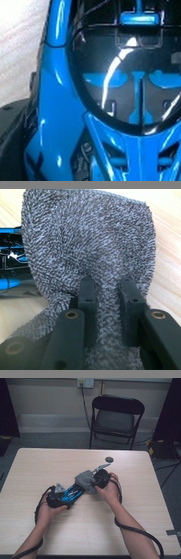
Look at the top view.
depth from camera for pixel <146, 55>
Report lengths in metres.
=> 0.082 m, roughly.
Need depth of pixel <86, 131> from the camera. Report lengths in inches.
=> 3.0 in from the camera.
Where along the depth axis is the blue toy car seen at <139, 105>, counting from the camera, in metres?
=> Depth: 0.078 m.
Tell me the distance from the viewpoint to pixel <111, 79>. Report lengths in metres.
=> The depth is 0.082 m.
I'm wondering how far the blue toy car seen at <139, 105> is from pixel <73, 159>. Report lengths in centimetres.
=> I'd say 2.1 cm.
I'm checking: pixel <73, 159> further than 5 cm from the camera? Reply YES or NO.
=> YES.
